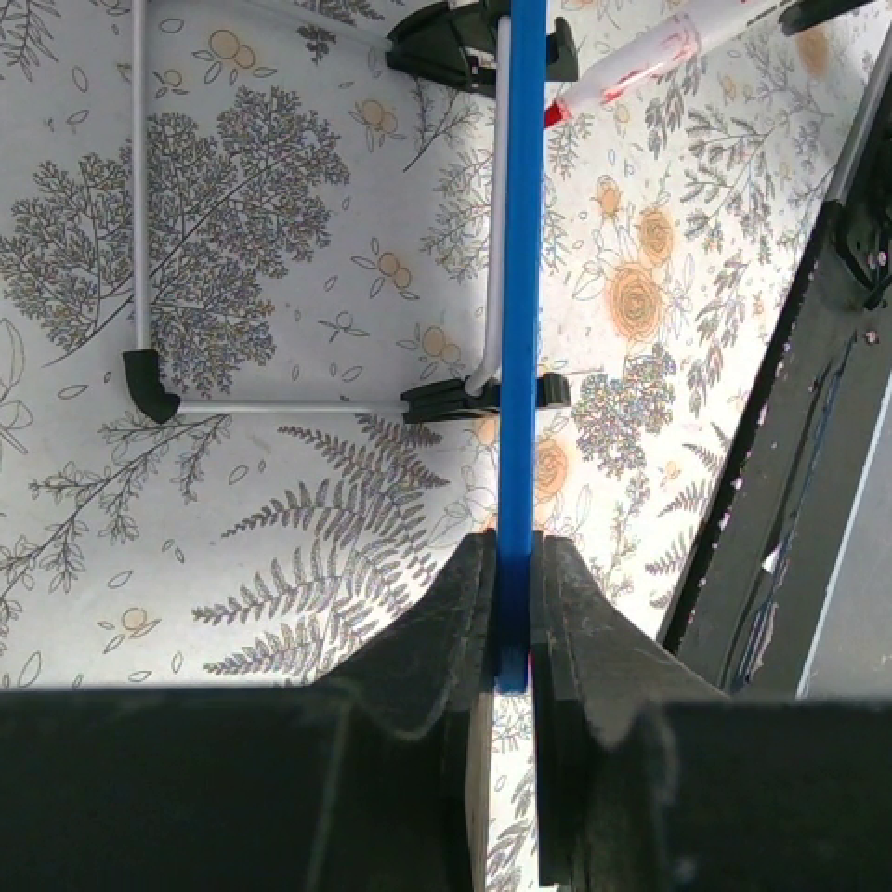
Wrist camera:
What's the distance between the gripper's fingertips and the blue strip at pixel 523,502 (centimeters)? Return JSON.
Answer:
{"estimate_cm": 2.3}
